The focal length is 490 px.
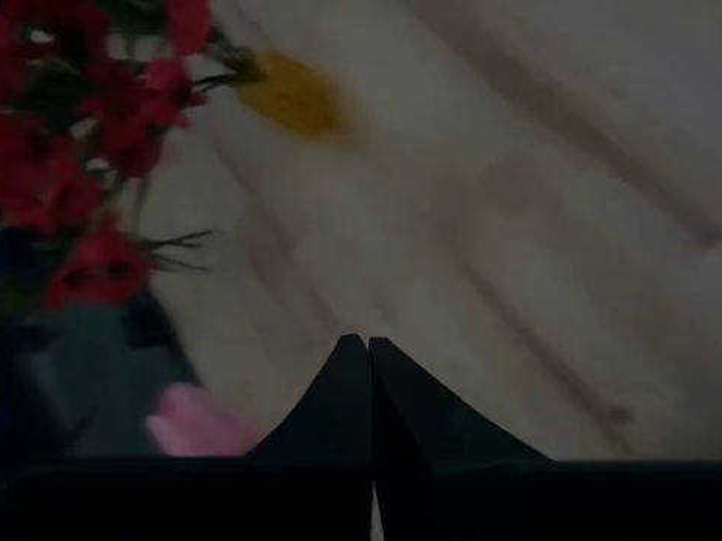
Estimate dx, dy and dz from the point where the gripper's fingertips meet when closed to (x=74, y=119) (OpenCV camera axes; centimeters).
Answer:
(-13.4, -8.9, 10.6)

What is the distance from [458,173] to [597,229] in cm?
11.9

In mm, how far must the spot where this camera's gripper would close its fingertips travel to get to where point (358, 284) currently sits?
365

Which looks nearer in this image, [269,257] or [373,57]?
[373,57]

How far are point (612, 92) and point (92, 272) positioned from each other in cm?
37.2

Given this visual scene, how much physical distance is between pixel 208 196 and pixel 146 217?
11.9 cm

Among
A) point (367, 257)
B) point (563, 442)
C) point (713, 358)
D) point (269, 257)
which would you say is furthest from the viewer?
point (269, 257)

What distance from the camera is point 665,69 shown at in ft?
1.18

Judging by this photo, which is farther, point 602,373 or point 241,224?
point 241,224

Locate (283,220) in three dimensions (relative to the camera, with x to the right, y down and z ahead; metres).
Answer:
(-0.084, -0.054, 0.521)

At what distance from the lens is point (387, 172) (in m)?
0.46

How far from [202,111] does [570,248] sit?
1.461ft

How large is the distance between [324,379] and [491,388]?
0.36 meters

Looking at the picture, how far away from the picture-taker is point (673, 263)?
1.163ft

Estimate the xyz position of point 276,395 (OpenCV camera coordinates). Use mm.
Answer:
(-92, 135, 518)

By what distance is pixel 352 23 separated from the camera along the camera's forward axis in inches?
19.15

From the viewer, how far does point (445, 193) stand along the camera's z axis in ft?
1.43

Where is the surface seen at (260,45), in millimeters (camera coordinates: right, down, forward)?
(-114, -254, 544)

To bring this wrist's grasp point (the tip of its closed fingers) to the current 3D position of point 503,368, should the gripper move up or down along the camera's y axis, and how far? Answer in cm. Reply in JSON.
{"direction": "down", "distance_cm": 6.1}

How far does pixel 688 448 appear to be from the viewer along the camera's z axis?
0.35 m

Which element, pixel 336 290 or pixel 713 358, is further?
pixel 336 290

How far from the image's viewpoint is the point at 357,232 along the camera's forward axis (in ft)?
1.56

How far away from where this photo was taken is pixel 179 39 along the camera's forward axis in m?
0.21

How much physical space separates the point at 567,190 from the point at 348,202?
7.70 inches

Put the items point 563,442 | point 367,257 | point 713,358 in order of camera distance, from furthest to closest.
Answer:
point 367,257 → point 563,442 → point 713,358

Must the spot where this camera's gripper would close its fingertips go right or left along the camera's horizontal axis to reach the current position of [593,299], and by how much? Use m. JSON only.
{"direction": "right", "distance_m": 0.170}

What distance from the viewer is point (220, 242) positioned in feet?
1.85
